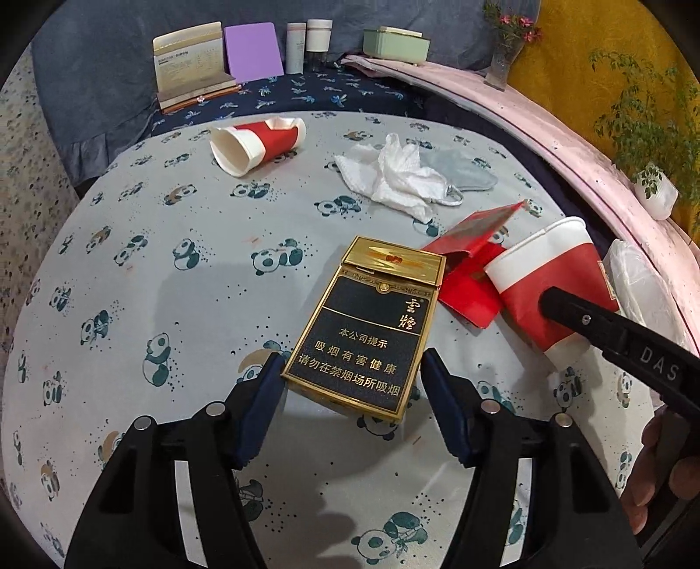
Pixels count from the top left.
(1) How much extra distance from the camera does the surface at (x=351, y=74) have compared with the panda-print cloth at (x=153, y=263)? No need to be exact.
Solution: The surface at (x=351, y=74) sits 53 cm further back.
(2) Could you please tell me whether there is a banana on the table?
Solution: No, there is no banana on the table.
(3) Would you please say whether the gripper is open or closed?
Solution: The gripper is open.
(4) What's the camera's distance to the surface at (x=294, y=399)? No need to be exact.
Solution: The depth is 13 cm.
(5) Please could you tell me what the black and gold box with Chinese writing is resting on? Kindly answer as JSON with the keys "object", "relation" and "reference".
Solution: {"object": "black and gold box", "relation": "on", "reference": "panda-print tablecloth"}
